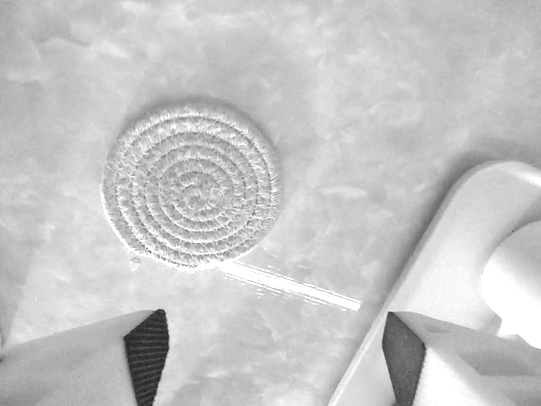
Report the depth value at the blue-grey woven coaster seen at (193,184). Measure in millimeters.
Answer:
205 mm
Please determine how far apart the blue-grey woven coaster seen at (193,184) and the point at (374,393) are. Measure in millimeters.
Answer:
225 mm
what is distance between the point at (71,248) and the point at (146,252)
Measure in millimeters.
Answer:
48 mm
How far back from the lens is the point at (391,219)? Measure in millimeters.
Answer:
226 mm
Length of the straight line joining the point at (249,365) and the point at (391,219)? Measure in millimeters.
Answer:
154 mm
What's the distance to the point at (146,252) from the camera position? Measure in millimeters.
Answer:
215 mm
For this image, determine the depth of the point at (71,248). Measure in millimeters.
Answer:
212 mm
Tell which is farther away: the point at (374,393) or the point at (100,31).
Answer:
the point at (374,393)
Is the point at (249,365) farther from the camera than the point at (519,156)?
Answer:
yes
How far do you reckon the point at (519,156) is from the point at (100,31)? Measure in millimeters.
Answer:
268 mm
